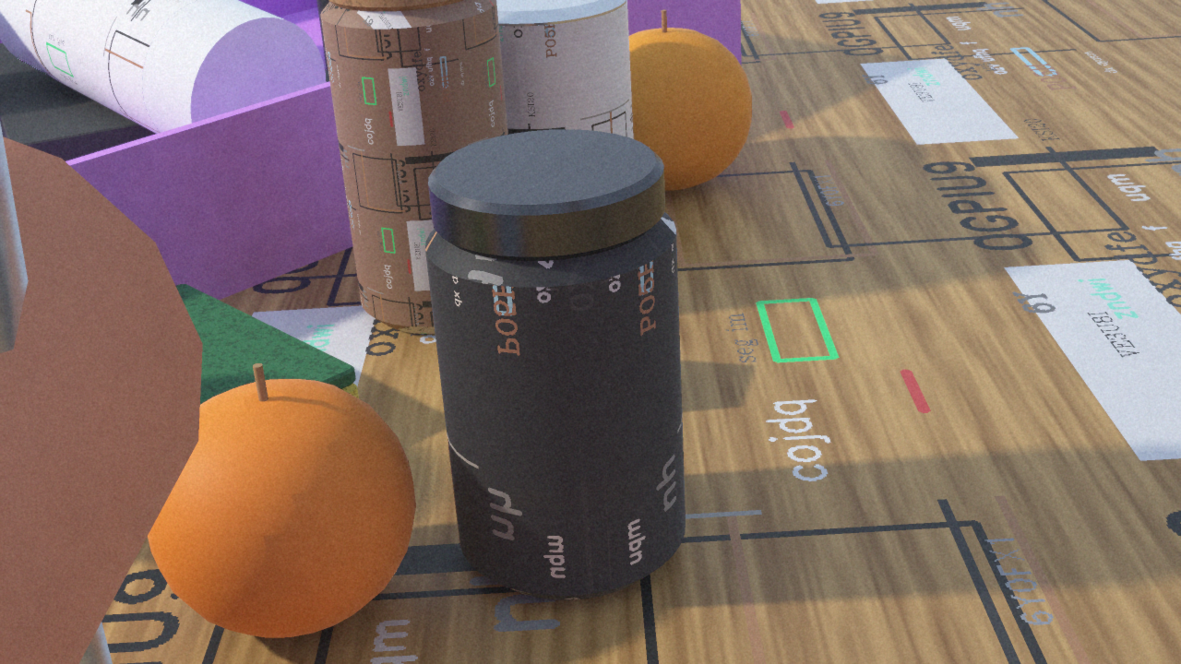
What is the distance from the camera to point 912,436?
46.8 centimetres

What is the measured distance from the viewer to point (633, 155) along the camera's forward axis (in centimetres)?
37.3

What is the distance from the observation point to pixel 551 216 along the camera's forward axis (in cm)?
34.4

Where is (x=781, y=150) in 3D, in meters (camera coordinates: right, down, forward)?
(0.098, -0.093, 0.728)

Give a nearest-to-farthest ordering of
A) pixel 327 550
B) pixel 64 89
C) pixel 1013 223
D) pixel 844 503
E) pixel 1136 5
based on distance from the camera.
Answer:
pixel 327 550
pixel 844 503
pixel 1013 223
pixel 64 89
pixel 1136 5

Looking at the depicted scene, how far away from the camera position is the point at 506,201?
348 mm

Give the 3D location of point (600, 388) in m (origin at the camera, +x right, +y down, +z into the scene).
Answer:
(0.002, 0.015, 0.364)

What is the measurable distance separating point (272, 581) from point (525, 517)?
0.068m

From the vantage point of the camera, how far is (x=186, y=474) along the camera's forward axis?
36.1 centimetres

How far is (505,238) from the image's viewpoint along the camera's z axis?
349mm

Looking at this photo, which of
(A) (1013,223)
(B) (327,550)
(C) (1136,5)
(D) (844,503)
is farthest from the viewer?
(C) (1136,5)

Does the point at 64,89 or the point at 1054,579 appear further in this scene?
the point at 64,89

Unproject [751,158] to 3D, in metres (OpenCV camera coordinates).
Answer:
(0.082, -0.088, 0.721)

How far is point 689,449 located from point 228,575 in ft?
0.552

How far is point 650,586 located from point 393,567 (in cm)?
7.4

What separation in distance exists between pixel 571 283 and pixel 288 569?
3.99 inches

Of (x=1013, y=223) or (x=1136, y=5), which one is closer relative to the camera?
(x=1013, y=223)

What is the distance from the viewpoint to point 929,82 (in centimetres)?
81.9

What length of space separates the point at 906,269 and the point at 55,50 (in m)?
0.433

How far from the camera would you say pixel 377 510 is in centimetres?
36.9

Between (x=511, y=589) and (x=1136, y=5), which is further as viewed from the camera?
(x=1136, y=5)

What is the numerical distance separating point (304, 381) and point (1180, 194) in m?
0.438

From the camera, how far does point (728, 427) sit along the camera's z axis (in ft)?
1.574
